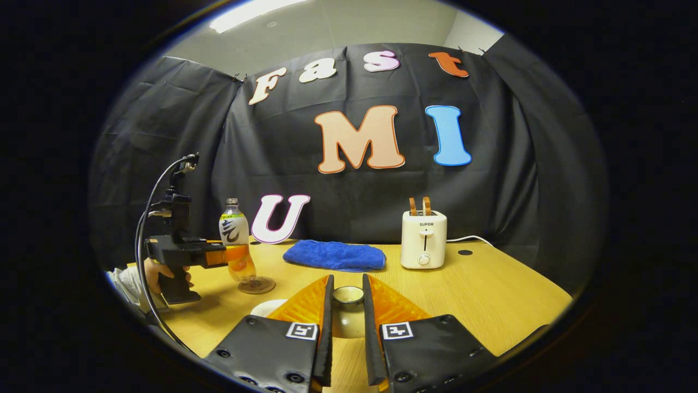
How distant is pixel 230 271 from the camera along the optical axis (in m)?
0.290

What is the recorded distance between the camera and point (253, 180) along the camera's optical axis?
2.942ft

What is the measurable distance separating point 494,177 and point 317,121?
0.865m

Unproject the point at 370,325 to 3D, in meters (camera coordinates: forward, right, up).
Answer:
(0.068, 0.011, -0.073)

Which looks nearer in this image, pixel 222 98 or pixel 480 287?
pixel 480 287

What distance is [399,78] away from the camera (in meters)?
0.658

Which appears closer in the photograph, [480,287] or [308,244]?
[480,287]

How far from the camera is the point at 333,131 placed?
29.59 inches

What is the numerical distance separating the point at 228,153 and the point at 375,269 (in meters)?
1.209

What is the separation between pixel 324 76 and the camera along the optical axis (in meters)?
0.774

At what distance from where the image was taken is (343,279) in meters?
0.424

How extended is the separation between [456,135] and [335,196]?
2.041ft

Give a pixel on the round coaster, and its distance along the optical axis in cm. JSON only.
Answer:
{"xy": [257, 285], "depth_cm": 34.7}

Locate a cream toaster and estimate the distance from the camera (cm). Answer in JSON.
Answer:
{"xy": [423, 245], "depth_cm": 42.0}

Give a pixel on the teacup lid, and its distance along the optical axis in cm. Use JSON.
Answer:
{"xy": [348, 297], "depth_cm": 11.5}

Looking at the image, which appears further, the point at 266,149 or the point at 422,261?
the point at 266,149

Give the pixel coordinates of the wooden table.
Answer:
(491,295)

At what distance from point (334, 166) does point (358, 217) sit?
0.910 ft

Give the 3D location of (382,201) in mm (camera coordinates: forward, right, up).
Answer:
(721, 136, -2)

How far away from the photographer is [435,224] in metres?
0.409

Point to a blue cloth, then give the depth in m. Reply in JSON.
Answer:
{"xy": [334, 255], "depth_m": 0.533}

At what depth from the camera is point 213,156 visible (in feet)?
3.095

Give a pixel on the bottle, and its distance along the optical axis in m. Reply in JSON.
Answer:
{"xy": [233, 236], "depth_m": 0.288}
